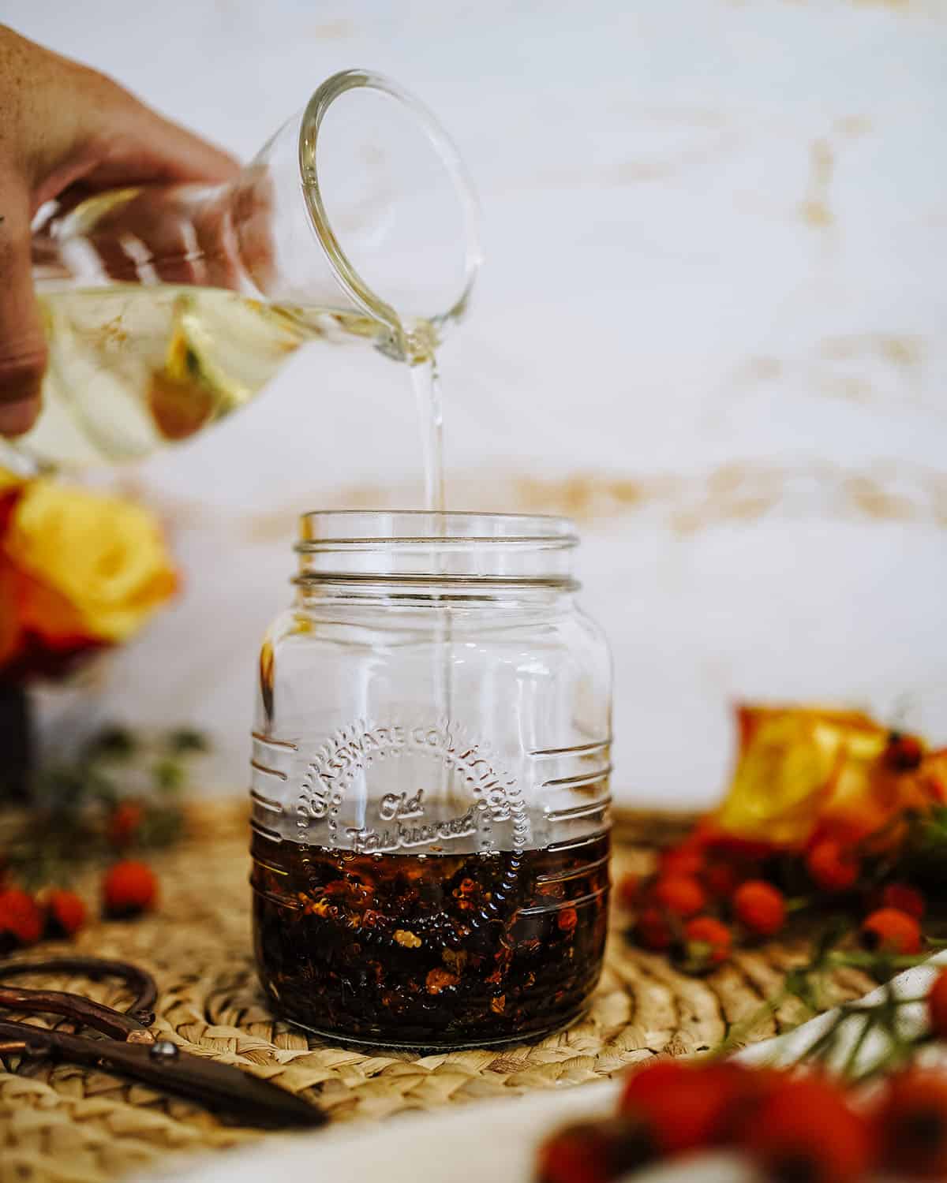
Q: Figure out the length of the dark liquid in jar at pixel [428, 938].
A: Approx. 0.080 meters
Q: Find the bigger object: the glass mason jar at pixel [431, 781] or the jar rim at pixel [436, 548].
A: The glass mason jar
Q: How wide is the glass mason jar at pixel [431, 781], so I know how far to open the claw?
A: Approx. 0.084 meters
